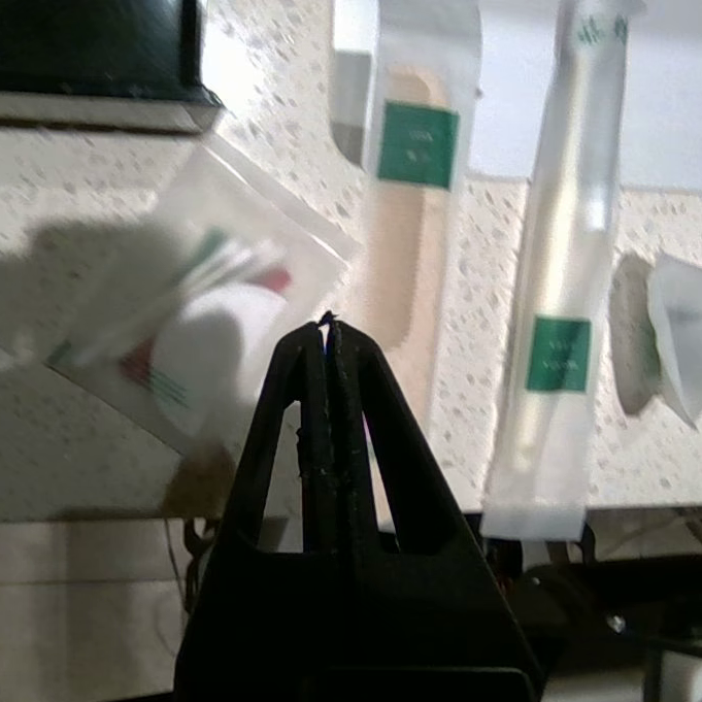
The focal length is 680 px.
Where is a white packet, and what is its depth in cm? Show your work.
Position in the image: (537, 486)
Edge pixels: (520, 263), (610, 274)
Size in the image = sqrt((610 - 520)^2 + (274 - 263)^2) = 91 px
Actual size: about 3.4 cm
Distance from the camera = focal length * actual size / size in the image = 680 * 3.4 / 91 = 25.4 cm
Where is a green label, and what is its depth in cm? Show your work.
Position in the image: (418, 142)
Edge pixels: (412, 183), (423, 106)
Size in the image = sqrt((423 - 412)^2 + (183 - 106)^2) = 78 px
Actual size: about 2.8 cm
Distance from the camera = focal length * actual size / size in the image = 680 * 2.8 / 78 = 24.4 cm
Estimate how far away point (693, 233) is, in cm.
26.6
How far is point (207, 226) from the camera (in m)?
0.24
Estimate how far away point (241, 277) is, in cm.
24.0
